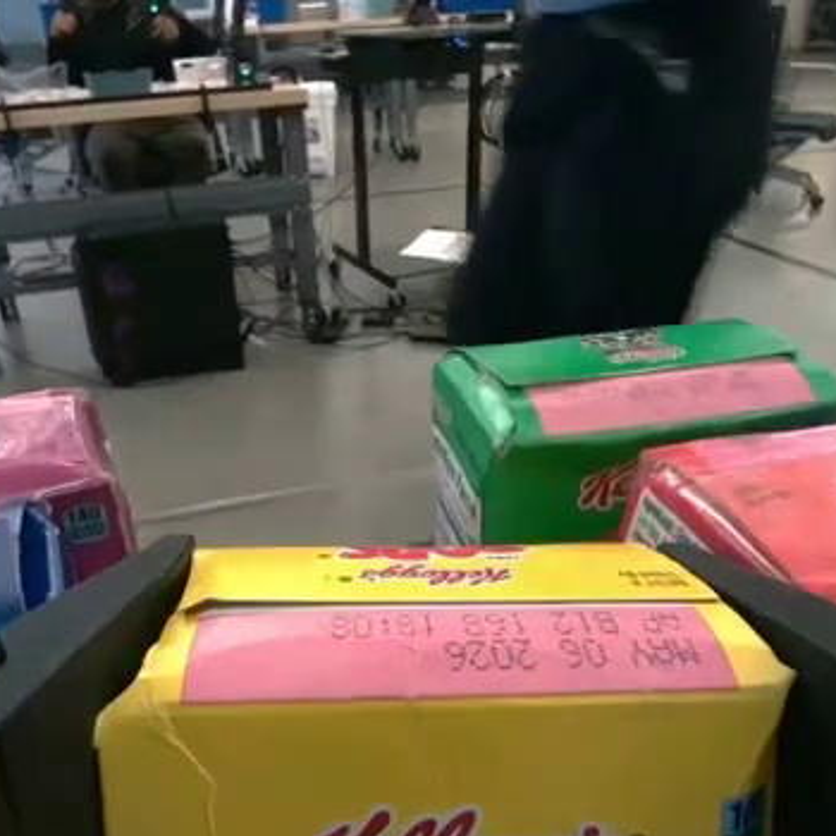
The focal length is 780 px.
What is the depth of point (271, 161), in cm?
276.2
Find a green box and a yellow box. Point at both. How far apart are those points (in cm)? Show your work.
Green box: pixel (555, 407), depth ≈ 15.0 cm
Yellow box: pixel (412, 703), depth ≈ 6.8 cm
Offset in the image plane ≈ 4.4 cm
Depth offset = 15.0 − 6.8 = 8.2 cm
Distance = √(offset in the image plane² + depth offset²) = √(4.4² + 8.2²) = 9.3 cm
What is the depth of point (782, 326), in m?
2.689
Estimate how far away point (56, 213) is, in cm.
246.1
